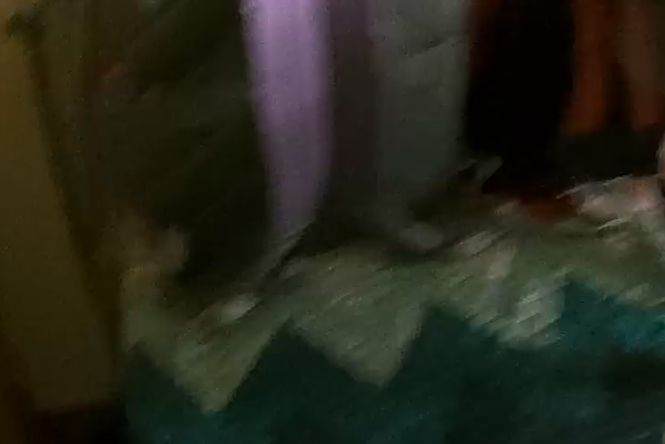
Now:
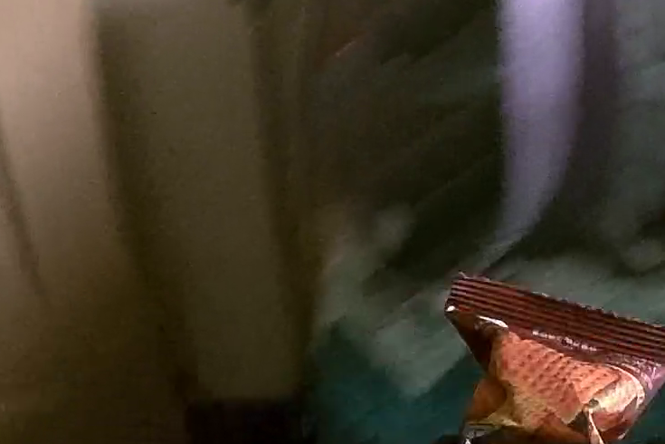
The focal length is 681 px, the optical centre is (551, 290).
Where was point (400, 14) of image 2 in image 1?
[155, 42]
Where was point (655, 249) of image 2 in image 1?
[432, 232]
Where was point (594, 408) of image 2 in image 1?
moved
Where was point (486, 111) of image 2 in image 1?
[244, 131]
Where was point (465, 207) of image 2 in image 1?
[238, 222]
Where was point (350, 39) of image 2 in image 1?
[113, 69]
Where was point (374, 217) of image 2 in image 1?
[156, 238]
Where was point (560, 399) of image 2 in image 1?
moved
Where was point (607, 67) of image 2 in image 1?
[362, 69]
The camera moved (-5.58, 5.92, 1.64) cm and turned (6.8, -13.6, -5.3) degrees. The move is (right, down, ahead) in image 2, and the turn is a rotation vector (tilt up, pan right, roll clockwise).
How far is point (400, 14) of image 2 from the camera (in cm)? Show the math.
Same point in image 1: (155, 42)
Lens distortion: too large to triangulate
Depth ≈ 48.3 cm
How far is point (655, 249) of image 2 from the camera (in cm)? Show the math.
Same point in image 1: (432, 232)
Lens distortion: small
Corrected for the turn = (432, 232) rotated by (-6.8, 13.6, 5.3) degrees = (597, 310)
Parallax in y = 310 - 249 = 61 px
Pixels from centre = 310 - 290 = 20 px
Depth = (focal length × move down - pixels from centre × move ahead) / parallax = (681 × 5.92 - 20 × 1.64) / 61 = (4031.52 - 32.8) / 61 = 3998.72 / 61 = 65.6 cm
